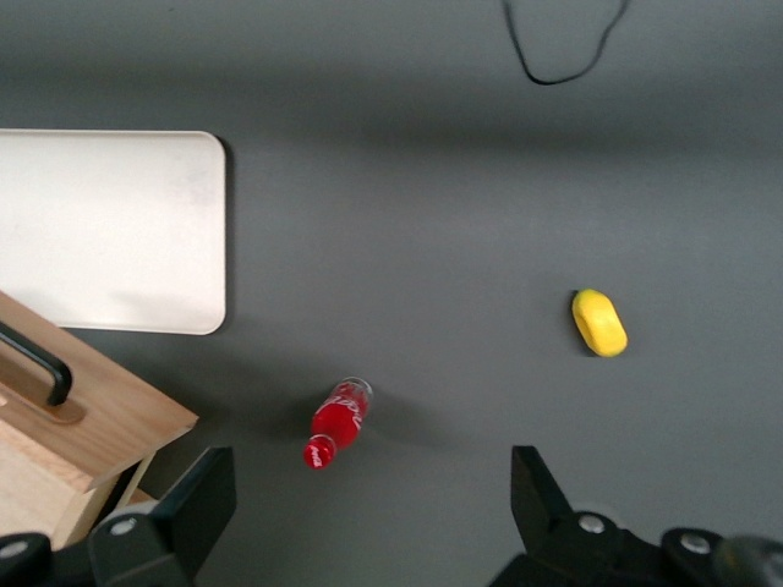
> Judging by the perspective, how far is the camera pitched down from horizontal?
82°
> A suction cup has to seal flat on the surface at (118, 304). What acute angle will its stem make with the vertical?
0°
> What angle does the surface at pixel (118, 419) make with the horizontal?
87°
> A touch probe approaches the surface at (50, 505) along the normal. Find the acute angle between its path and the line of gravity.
16°
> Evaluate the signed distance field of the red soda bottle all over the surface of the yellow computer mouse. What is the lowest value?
27.1 cm
